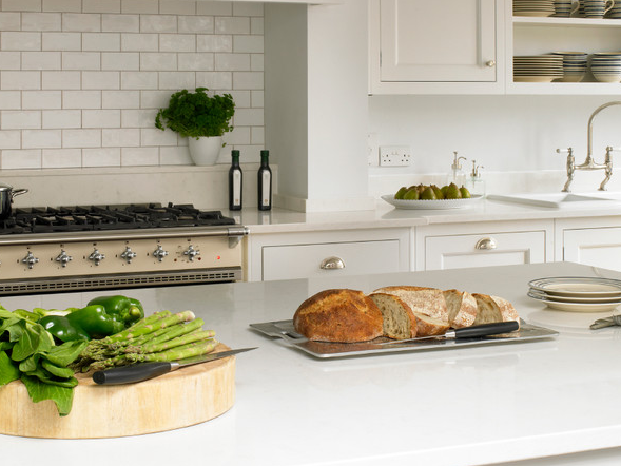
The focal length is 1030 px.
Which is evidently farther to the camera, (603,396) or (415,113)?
(415,113)

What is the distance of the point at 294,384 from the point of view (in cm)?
168

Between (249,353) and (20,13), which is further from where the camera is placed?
(20,13)

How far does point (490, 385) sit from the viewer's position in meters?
1.68

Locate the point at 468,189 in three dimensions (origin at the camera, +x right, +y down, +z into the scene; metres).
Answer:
(0.75, -0.21, 4.97)

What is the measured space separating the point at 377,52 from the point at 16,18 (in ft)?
4.96

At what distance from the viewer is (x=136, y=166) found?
4443 millimetres

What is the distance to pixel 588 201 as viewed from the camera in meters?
4.78

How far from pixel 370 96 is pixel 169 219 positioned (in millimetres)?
1434

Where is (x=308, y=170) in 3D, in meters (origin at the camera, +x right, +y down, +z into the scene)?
(-0.01, -0.26, 4.32)

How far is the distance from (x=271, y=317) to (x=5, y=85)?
242 cm

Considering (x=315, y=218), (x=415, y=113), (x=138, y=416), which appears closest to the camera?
(x=138, y=416)

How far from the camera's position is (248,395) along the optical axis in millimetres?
1610

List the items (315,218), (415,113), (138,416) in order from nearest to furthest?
(138,416)
(315,218)
(415,113)

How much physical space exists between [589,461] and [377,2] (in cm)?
314

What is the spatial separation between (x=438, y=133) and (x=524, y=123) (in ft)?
1.61

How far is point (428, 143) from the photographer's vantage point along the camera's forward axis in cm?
500

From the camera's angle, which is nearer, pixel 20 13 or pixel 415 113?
pixel 20 13

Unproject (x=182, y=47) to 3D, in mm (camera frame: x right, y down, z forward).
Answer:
(-557, -808, 4498)

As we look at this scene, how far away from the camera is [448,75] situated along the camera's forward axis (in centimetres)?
451

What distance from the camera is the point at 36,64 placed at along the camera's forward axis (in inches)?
167

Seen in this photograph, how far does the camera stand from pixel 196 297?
250 cm

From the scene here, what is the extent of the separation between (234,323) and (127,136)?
2.40 metres
